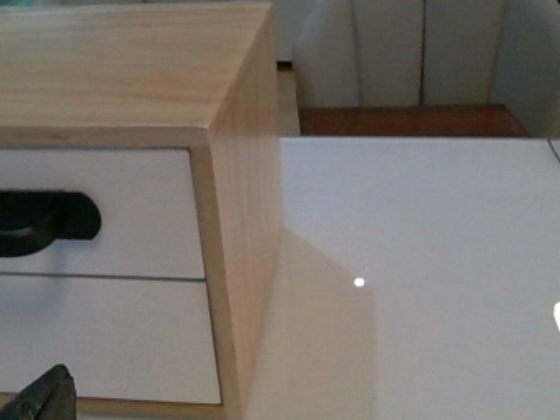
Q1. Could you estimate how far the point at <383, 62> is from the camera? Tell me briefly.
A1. Somewhere near 46.4 in.

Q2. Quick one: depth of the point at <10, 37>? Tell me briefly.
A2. About 19.7 in from the camera.

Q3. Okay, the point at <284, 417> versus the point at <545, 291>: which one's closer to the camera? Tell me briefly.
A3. Closer: the point at <284, 417>

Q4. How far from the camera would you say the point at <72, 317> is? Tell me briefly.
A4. Maybe 15.7 in.

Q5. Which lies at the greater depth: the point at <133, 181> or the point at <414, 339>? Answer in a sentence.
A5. The point at <414, 339> is the farther one.

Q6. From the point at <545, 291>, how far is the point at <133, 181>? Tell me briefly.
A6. Approximately 15.2 in.

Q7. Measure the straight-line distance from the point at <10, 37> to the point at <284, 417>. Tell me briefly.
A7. Looks like 13.5 in.

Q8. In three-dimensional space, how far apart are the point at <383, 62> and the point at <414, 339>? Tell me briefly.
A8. Somewhere around 29.8 in.

